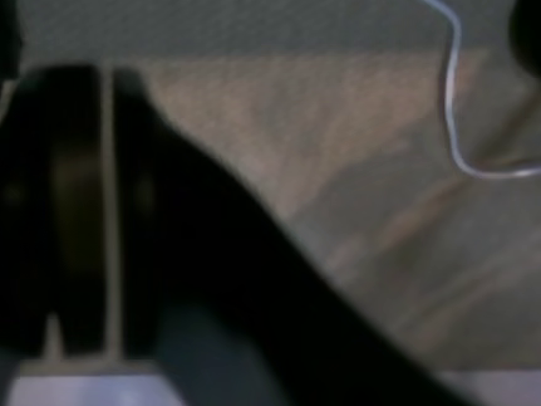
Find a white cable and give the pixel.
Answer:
(451,78)

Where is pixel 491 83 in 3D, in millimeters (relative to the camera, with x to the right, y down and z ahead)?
(224, -128, 799)

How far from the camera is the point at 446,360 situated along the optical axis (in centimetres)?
117.7

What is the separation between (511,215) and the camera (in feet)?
3.14

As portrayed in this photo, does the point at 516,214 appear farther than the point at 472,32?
Yes

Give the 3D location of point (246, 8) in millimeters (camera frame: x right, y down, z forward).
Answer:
(-24, -186, 663)

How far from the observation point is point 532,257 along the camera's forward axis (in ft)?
3.37

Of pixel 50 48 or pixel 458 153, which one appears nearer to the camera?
pixel 50 48

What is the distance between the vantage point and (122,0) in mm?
625

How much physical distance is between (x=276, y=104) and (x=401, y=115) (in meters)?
0.14

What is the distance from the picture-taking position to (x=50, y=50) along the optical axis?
640 mm

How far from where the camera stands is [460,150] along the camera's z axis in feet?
2.82

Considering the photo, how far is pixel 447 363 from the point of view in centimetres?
118.4

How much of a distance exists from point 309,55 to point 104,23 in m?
0.21

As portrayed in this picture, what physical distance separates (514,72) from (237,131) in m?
0.29

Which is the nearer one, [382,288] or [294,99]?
[294,99]

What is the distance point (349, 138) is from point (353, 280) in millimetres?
250

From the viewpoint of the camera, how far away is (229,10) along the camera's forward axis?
66.0 centimetres
